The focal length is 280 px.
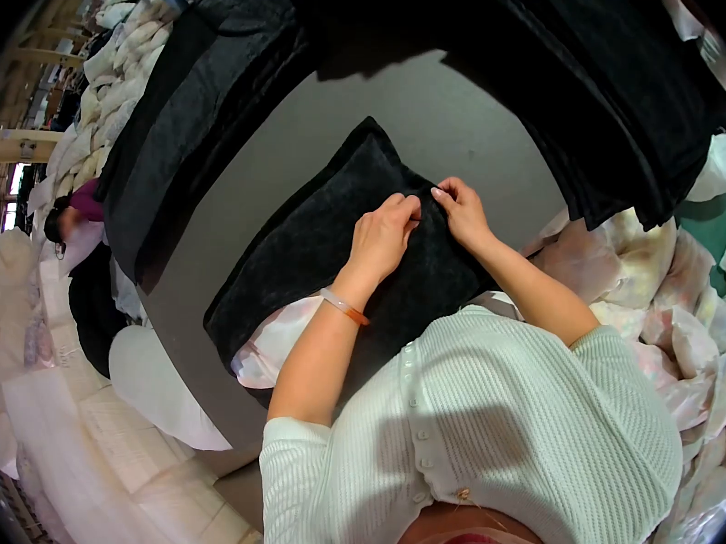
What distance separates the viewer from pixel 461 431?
0.193 metres

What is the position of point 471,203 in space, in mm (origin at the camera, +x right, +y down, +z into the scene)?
(142, -92, 345)

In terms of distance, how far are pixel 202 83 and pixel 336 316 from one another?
65.6 centimetres

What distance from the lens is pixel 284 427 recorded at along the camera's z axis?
265mm

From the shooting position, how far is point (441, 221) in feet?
1.269

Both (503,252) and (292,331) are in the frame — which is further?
(292,331)

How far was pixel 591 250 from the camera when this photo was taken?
2.640 ft

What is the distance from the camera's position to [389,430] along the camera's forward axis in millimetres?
224

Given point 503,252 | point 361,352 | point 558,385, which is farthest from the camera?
point 361,352

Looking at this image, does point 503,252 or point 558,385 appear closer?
point 558,385

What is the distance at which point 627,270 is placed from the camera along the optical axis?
0.738 m

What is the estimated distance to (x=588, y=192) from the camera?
0.363 meters

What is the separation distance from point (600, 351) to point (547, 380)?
9.8 centimetres

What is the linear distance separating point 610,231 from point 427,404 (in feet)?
3.690

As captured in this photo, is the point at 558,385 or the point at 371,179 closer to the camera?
the point at 558,385

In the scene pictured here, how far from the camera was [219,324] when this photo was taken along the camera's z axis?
46.8cm

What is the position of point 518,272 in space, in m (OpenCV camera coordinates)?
(0.192, 0.000, 0.311)

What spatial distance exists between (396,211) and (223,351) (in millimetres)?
383

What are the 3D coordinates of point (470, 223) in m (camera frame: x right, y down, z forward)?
(0.137, -0.064, 0.340)

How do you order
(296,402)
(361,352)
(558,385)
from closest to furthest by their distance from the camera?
(558,385) < (296,402) < (361,352)

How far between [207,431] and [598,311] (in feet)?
6.039

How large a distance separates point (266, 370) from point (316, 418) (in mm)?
180

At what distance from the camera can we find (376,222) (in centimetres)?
33.4
